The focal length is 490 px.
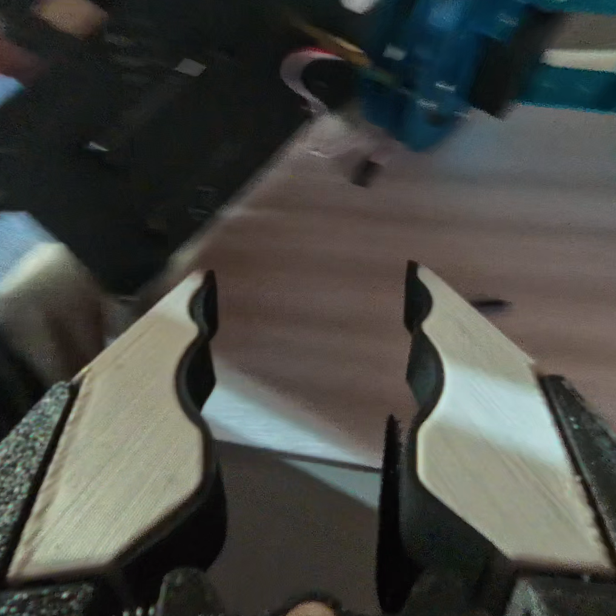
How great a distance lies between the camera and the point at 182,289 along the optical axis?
0.120 m

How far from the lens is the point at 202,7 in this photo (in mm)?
185

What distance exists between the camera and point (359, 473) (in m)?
0.198

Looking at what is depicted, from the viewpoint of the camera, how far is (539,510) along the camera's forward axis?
2.61 inches

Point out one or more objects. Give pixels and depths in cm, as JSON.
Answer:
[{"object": "black plate assembly", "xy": [145, 127], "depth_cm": 19.1}, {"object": "brown table", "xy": [492, 241], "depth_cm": 24.7}]

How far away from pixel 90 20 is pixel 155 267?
0.446ft

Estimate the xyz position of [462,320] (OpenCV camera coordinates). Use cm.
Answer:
(3.4, 0.3, 10.6)

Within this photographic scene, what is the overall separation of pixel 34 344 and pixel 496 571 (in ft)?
1.300

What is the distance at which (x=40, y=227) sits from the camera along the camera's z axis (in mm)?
181

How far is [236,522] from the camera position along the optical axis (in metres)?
0.197

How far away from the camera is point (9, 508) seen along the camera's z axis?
0.068 m

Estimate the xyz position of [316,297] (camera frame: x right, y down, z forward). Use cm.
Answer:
(0.4, -0.4, 24.3)

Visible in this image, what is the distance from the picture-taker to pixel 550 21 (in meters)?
0.207
